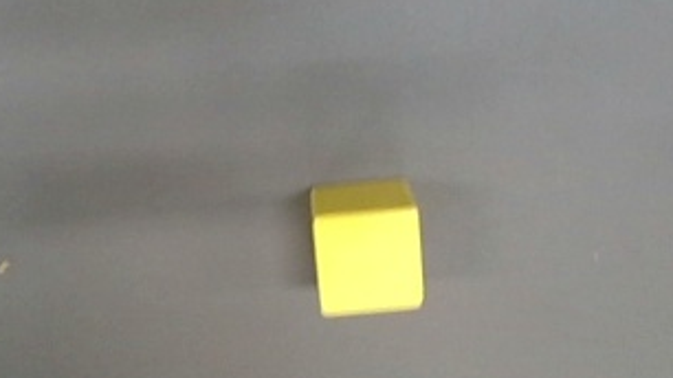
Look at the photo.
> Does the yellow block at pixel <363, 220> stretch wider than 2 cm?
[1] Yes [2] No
1
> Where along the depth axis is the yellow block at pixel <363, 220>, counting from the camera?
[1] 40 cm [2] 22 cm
1
